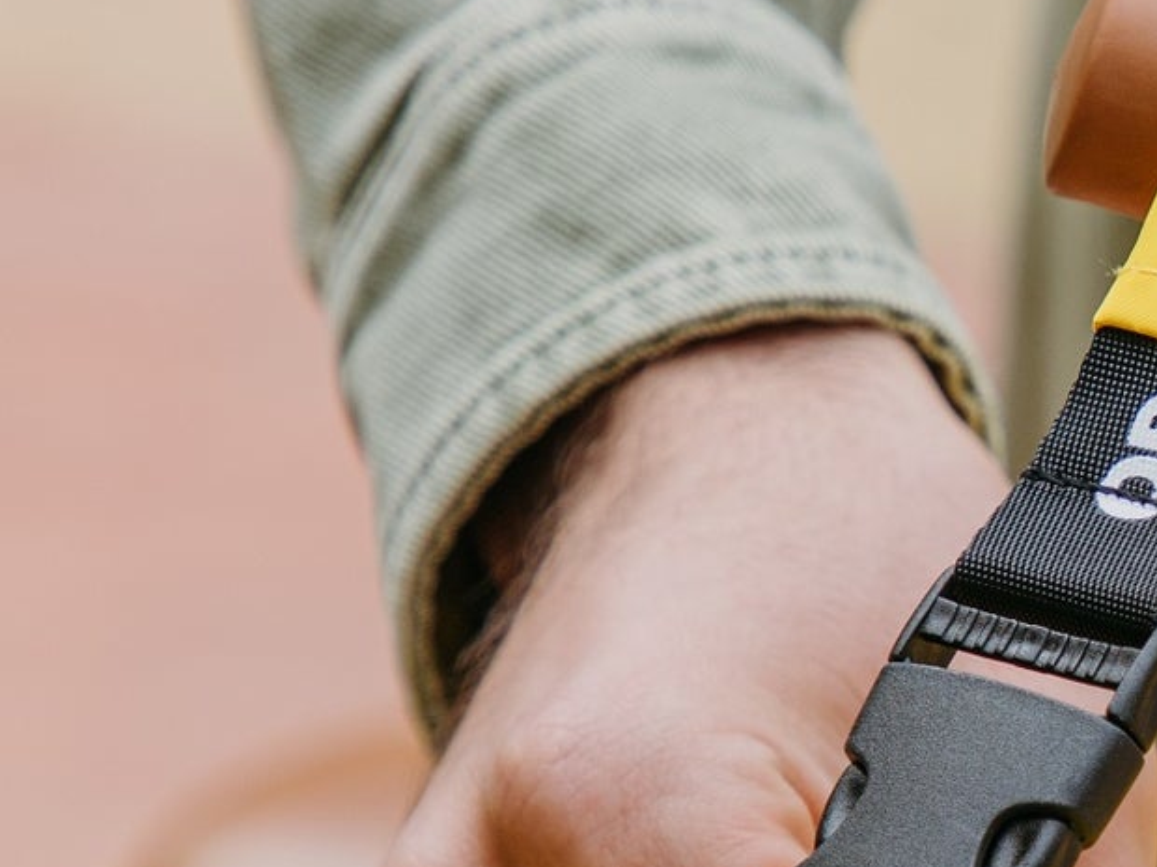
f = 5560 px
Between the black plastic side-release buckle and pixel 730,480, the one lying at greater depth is pixel 730,480.
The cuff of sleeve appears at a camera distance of 70.3 cm.
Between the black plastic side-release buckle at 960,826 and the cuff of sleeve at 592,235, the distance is 16.2 cm.
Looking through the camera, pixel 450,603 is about 72.1 cm away.
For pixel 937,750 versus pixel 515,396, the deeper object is pixel 515,396.
